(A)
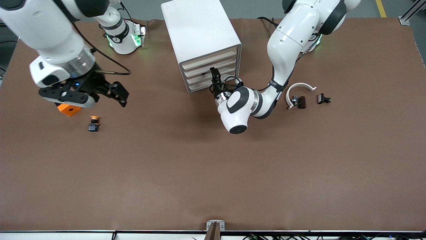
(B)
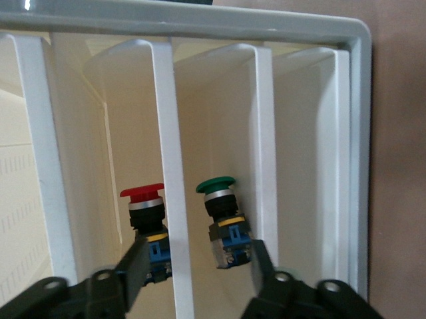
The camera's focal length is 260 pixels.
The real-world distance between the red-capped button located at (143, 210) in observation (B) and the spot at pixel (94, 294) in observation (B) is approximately 116 mm.
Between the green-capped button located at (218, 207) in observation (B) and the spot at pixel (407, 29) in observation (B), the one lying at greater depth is the green-capped button located at (218, 207) in observation (B).
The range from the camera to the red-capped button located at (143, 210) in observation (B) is 212 mm.
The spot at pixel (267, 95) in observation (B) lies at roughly 176 mm from the camera.
